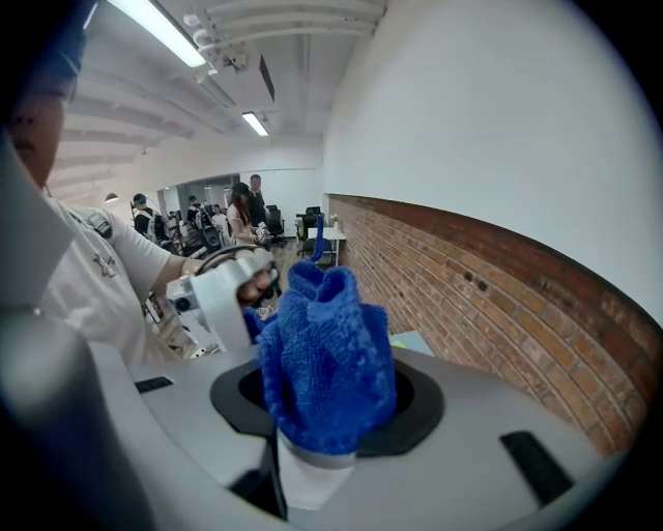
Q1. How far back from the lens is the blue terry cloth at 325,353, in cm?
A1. Approx. 6.6 cm.

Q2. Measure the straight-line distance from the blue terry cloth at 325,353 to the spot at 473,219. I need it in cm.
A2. Approx. 67.6 cm.

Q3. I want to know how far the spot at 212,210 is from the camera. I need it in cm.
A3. Approx. 391.0 cm.

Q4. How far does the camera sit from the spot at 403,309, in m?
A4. Approx. 0.958 m.

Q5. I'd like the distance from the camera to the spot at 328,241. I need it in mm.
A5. Approx. 2416 mm.

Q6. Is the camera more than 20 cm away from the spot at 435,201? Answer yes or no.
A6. Yes.

